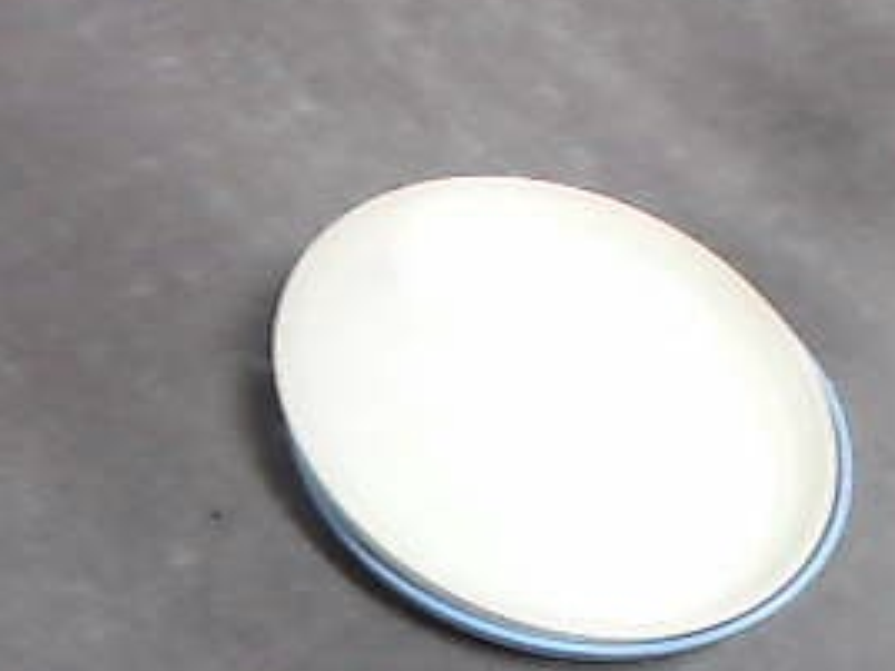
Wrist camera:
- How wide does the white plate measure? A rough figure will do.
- approx. 21 centimetres
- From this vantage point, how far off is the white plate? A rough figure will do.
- approx. 54 centimetres
